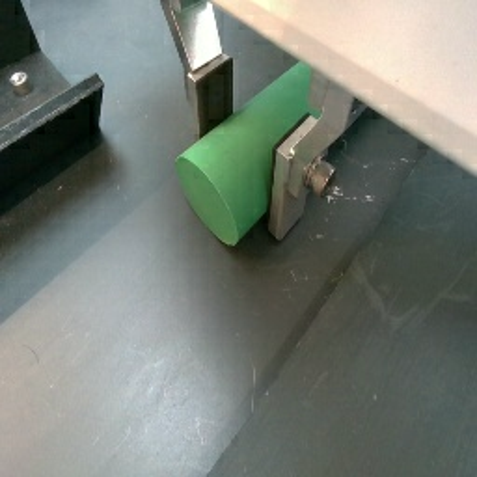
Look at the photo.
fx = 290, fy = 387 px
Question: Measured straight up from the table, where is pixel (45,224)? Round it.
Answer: 0.00 meters.

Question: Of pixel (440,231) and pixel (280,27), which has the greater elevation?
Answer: Pixel (280,27).

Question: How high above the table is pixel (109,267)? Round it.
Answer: 0.00 meters.

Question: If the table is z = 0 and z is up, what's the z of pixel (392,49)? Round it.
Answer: 0.08 meters.

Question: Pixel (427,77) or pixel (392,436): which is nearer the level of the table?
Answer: Pixel (392,436).

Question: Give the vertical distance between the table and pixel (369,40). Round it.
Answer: 0.08 meters.

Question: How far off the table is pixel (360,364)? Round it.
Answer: 0.03 meters.

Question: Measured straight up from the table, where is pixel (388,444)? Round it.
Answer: 0.04 meters.

